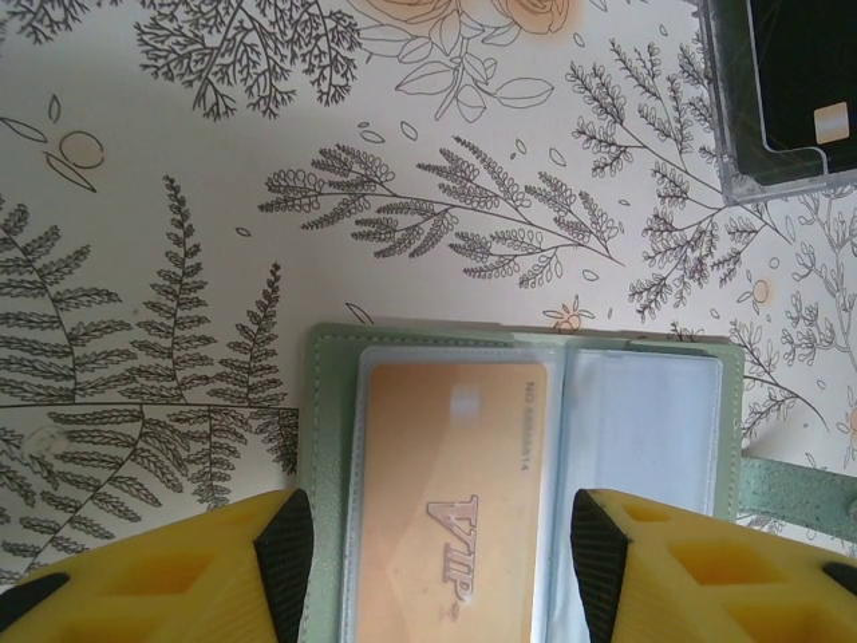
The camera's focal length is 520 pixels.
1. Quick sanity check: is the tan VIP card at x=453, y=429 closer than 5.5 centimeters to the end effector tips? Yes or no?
Yes
